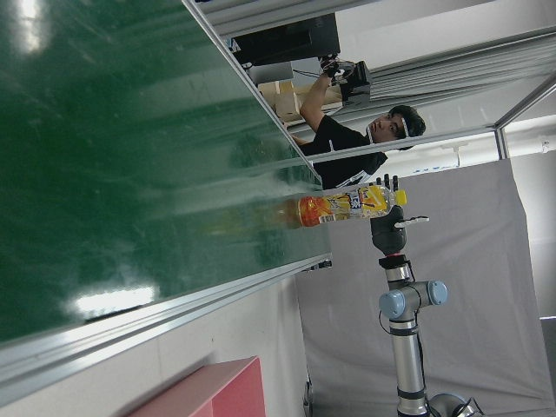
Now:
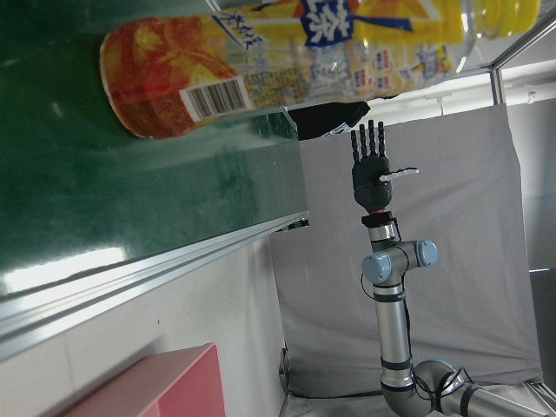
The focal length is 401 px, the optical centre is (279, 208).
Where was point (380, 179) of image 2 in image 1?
[395, 226]
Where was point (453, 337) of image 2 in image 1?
[468, 375]
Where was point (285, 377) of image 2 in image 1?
[309, 409]
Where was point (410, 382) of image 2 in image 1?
[424, 411]
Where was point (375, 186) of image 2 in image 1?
[391, 232]
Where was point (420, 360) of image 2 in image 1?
[435, 393]
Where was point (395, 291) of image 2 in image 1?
[409, 326]
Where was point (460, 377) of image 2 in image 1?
[470, 407]
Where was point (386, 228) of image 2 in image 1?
[401, 269]
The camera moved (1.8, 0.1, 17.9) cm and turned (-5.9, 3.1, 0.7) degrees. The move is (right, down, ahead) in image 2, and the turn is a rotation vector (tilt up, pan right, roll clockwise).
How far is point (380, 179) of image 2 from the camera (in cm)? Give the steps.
In image 1: (395, 226)
Lens distortion: small
Without the rotation = (395, 226) rotated by (5.9, -3.1, -0.7) degrees = (372, 183)
Shift in x = 372 - 380 = -8 px, too small to triangulate
Depth ≈ 114.6 cm
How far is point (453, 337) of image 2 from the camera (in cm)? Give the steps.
In image 1: (468, 375)
Lens distortion: small
Without the rotation = (468, 375) rotated by (5.9, -3.1, -0.7) degrees = (438, 323)
Shift in x = 438 - 453 = -15 px
Pixels from centre = 438 - 279 = 159 px
Depth = (focal length * move right - pixels from centre * move ahead) / shift = (401 * 1.8 - 159 * 17.9) / (-15) = (721.8 - 2846.1) / (-15) = -2124.3 / (-15) = 141.6 cm
